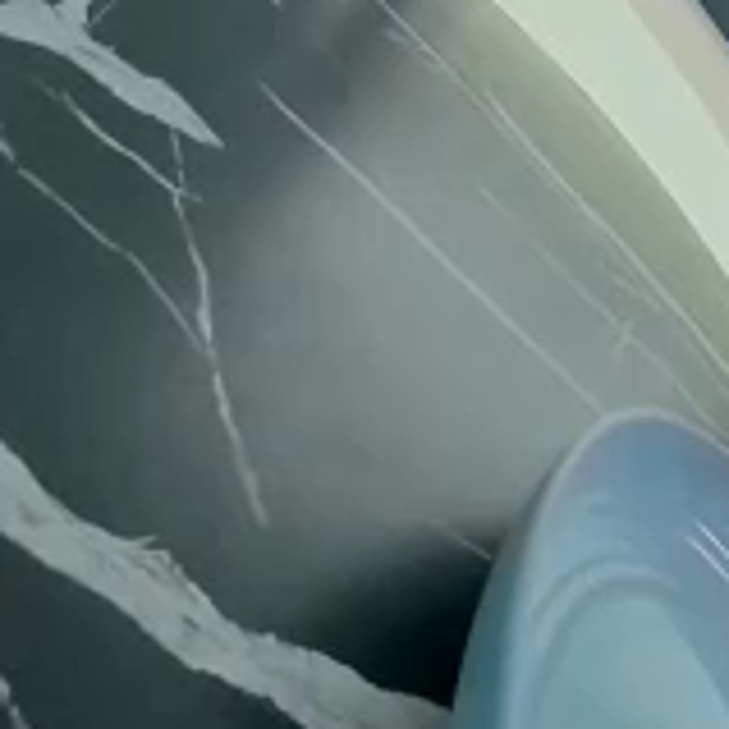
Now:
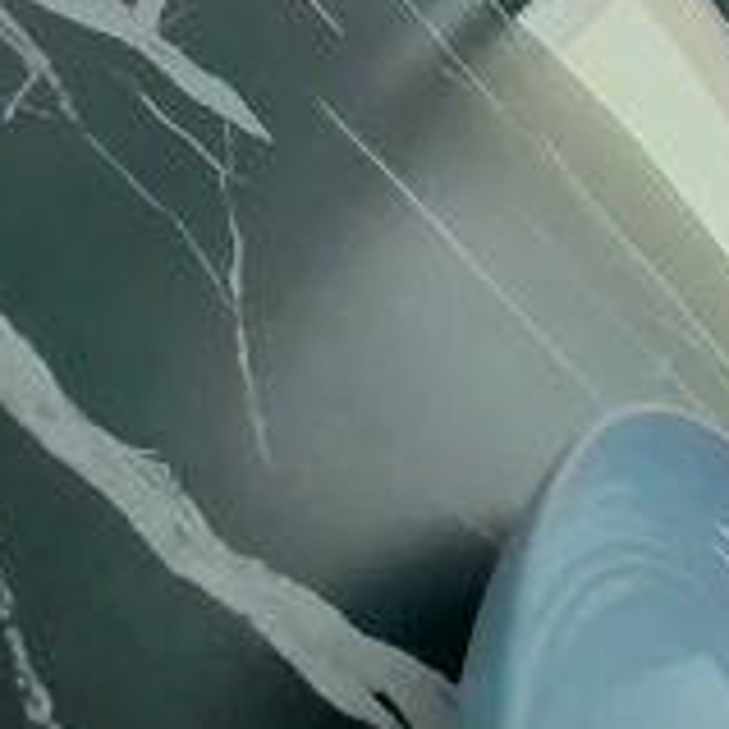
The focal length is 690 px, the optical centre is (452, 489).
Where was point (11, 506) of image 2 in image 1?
[14, 634]
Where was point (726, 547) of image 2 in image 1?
[708, 532]
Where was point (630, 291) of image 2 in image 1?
[588, 255]
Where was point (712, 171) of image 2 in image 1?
[652, 107]
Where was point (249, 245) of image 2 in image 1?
[214, 275]
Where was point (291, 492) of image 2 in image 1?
[291, 552]
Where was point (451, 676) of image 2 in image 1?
[448, 702]
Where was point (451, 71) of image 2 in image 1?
[397, 37]
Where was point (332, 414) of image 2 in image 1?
[320, 456]
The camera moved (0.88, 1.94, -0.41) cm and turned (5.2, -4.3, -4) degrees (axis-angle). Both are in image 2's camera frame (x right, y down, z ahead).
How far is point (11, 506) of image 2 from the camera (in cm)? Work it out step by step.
Match in image 1: (14, 634)
Lens distortion: too large to triangulate
Estimated depth ≈ 8.5 cm
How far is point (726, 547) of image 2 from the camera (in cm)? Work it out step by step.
Match in image 1: (708, 532)
Lens distortion: too large to triangulate
Estimated depth ≈ 19.5 cm
